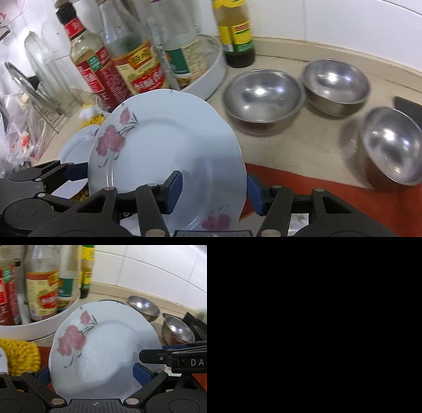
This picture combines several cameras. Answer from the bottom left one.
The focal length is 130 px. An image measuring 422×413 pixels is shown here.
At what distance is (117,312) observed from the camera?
0.516 feet

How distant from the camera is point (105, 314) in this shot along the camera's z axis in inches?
5.90

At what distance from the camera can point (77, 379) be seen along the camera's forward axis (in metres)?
0.114

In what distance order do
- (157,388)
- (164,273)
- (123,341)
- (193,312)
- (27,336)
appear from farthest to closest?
(193,312) → (164,273) → (27,336) → (123,341) → (157,388)

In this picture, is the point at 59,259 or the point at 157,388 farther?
the point at 59,259

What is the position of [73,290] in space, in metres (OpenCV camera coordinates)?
(-0.065, -0.086, 0.263)

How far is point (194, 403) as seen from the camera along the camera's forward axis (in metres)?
0.046

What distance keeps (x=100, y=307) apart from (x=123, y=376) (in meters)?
0.085

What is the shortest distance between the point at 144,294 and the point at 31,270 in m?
0.431

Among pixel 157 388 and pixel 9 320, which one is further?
pixel 9 320

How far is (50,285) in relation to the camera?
18.6cm

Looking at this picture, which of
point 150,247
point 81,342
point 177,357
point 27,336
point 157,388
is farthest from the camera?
point 150,247

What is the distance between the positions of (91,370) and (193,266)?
576 mm

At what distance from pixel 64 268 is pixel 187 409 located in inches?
10.62

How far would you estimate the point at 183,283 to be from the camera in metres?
0.448

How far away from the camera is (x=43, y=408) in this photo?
0.048 m

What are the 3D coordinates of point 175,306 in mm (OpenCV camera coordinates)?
(337, -108, 512)

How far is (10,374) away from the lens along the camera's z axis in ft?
0.497

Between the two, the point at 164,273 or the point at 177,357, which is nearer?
the point at 177,357

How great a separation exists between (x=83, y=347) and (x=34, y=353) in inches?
4.86

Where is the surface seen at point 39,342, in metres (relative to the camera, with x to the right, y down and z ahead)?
(-0.134, 0.027, 0.238)

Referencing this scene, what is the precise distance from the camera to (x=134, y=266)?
416 millimetres

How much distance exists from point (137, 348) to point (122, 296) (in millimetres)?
359
